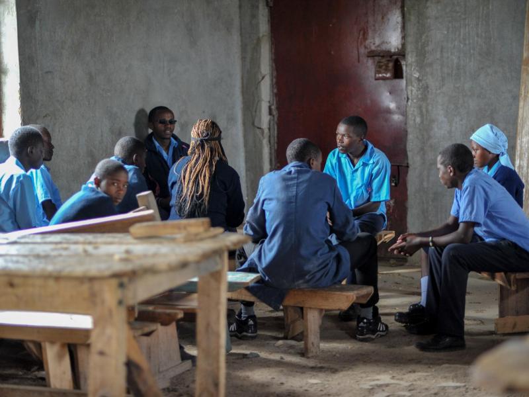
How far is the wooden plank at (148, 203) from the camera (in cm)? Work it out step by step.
Edge pixels: (147, 190), (157, 220)
True size: about 17.9 cm
Apparent size = sqrt((157 - 147)^2 + (220 - 190)^2) = 32 px
Focal length: about 760 px
Distance = focal length * true size / apparent size = 760 * 17.9 / 32 = 425.1 cm
